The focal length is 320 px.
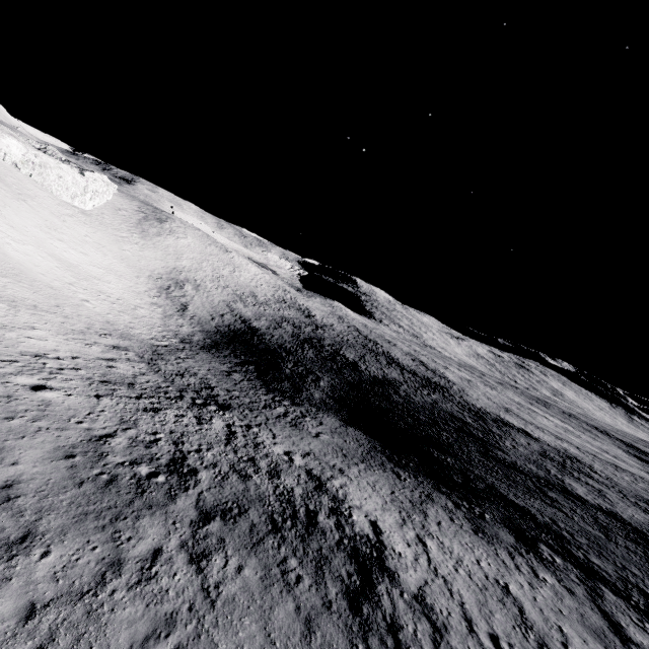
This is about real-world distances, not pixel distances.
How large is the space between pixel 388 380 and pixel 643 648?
51.9 meters

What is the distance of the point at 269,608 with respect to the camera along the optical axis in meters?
9.83

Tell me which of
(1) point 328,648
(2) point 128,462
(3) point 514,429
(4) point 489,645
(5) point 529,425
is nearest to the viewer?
(1) point 328,648

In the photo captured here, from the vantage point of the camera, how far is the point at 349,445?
31.4 m

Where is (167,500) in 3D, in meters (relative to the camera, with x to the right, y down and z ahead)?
(-6.24, 7.00, 12.91)

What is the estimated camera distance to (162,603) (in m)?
8.66

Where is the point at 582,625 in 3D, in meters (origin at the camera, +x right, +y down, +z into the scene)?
(12.10, 14.09, 15.21)

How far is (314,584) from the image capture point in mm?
11562

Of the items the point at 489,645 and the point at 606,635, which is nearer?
the point at 489,645

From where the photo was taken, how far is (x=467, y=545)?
1917cm

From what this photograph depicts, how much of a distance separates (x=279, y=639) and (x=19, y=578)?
672 centimetres

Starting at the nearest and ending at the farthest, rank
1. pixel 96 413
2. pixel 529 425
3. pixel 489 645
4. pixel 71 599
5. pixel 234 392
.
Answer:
pixel 71 599, pixel 489 645, pixel 96 413, pixel 234 392, pixel 529 425

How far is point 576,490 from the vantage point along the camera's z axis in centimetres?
3741

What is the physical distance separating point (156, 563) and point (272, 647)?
410 cm

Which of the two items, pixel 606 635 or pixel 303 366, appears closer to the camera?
pixel 606 635

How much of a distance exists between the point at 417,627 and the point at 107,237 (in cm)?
7884

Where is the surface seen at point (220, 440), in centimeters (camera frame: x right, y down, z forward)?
(-682, 762, 2130)

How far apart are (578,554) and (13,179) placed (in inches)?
3316

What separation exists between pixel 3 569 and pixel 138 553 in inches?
123

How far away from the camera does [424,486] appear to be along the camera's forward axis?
26656mm

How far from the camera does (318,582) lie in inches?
462

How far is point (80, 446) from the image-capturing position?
550 inches

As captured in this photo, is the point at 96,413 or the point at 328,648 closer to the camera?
the point at 328,648
